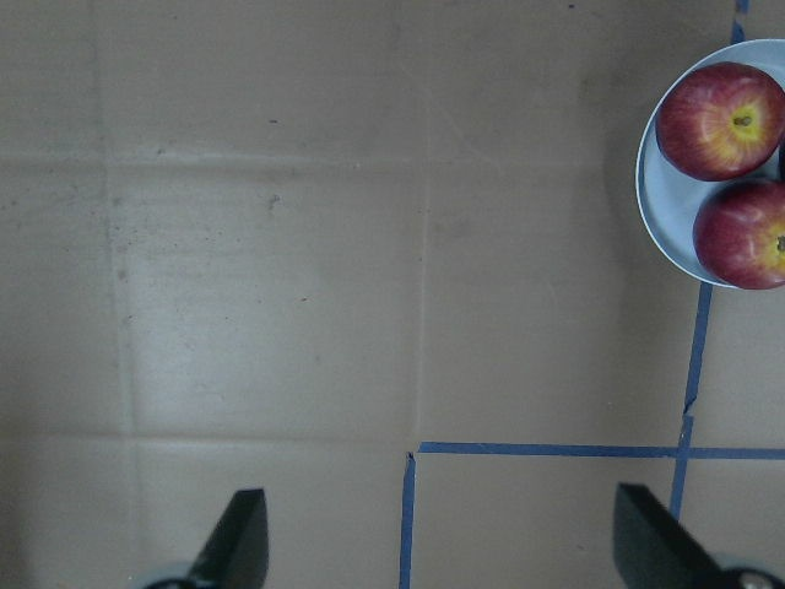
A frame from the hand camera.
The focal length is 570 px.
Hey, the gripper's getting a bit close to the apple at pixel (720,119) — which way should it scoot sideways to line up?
Right

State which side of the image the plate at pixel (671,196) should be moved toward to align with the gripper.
Left

